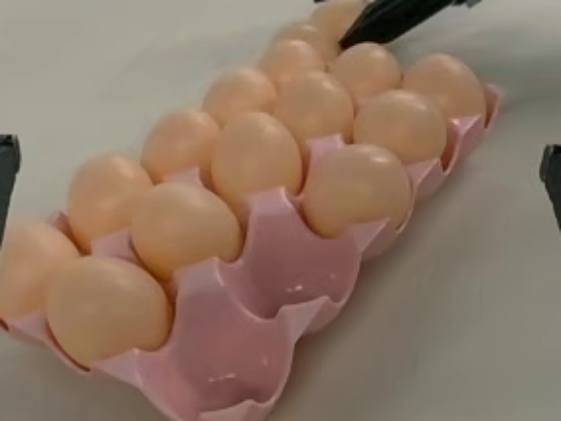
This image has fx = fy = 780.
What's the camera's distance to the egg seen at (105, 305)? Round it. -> about 25cm
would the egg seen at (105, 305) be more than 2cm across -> yes
